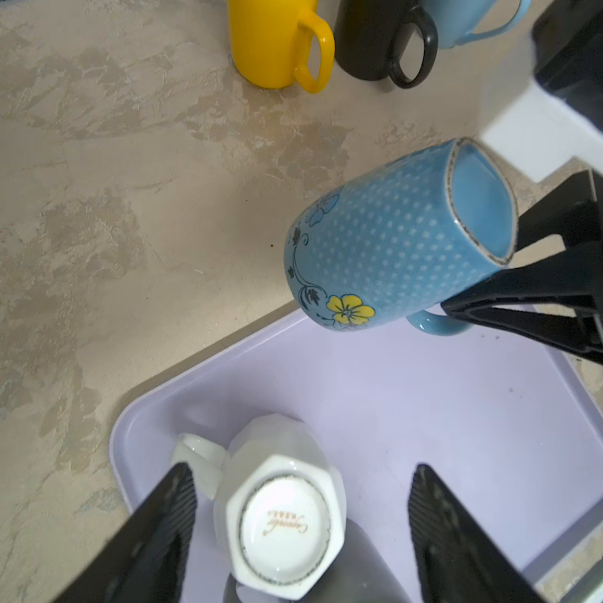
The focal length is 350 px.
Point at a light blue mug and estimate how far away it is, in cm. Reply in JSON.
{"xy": [410, 234], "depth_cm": 13.5}
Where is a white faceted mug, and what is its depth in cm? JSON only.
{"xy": [271, 483], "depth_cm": 17.3}
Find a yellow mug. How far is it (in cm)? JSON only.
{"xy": [275, 21], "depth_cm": 28.9}
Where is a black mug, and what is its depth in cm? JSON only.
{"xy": [382, 11], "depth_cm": 31.3}
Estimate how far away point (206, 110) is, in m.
0.348
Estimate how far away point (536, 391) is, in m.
0.319
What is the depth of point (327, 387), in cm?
29.6
